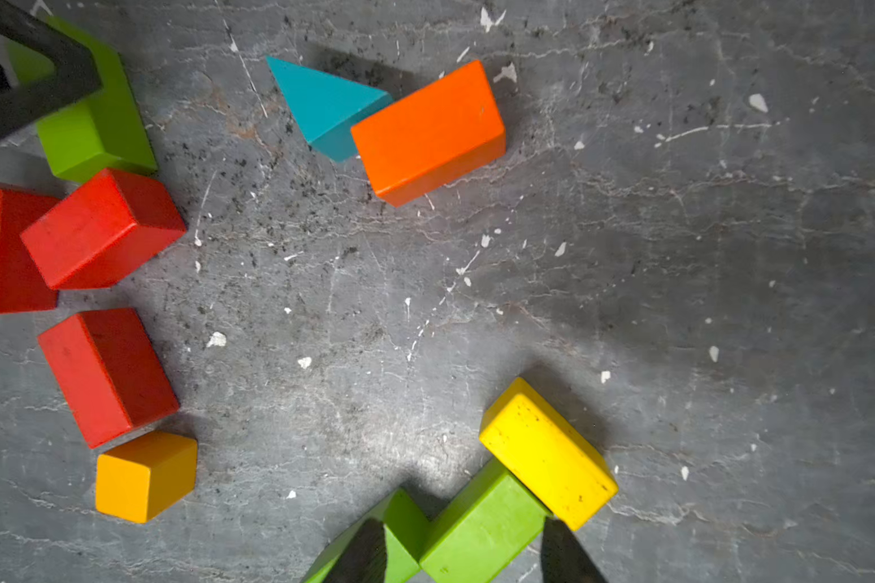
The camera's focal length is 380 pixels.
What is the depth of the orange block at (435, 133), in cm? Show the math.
Physical size ~ 5.9 cm
Opposite edges: (365, 169), (495, 104)
Apparent size = sqrt((495 - 365)**2 + (169 - 104)**2) = 145 px
Depth = focal length * physical size / apparent size = 380 * 5.9 / 145 = 15.5 cm
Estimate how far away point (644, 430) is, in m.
0.187
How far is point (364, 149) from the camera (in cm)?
15.9
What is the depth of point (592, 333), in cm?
18.5
